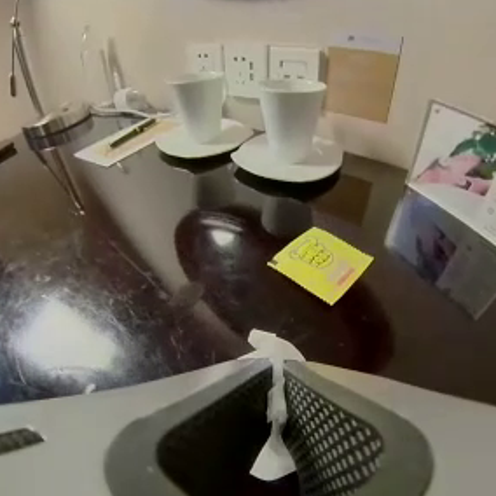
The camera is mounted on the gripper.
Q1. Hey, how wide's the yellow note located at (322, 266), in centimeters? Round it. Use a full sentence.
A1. The span of the yellow note located at (322, 266) from edge to edge is 6 cm.

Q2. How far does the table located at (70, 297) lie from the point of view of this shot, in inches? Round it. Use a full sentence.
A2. The estimated depth of the table located at (70, 297) from the camera is 7 in.

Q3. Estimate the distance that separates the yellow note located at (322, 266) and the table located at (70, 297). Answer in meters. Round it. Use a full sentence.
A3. As the crow flies, the yellow note located at (322, 266) to the table located at (70, 297) is 0.21 m.

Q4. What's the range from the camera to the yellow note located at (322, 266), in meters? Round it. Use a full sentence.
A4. Along the camera's viewing axis, the yellow note located at (322, 266) is 0.21 m out.

